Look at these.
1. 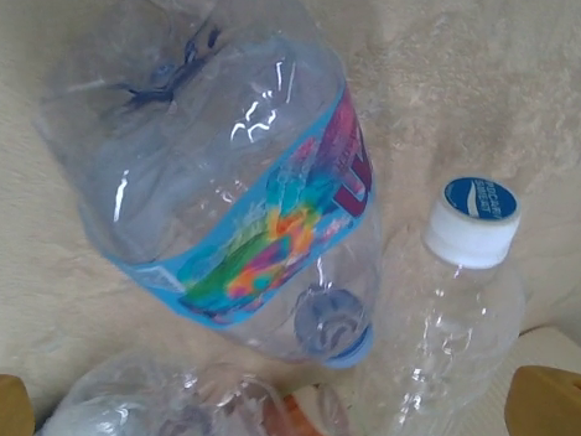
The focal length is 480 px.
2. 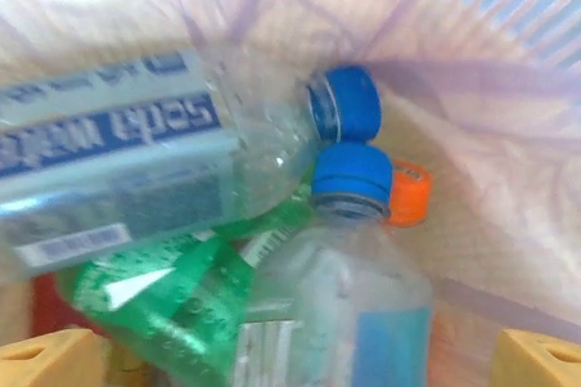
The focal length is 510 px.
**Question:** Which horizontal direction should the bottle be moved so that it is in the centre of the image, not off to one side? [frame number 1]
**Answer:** left

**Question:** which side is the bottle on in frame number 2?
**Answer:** left

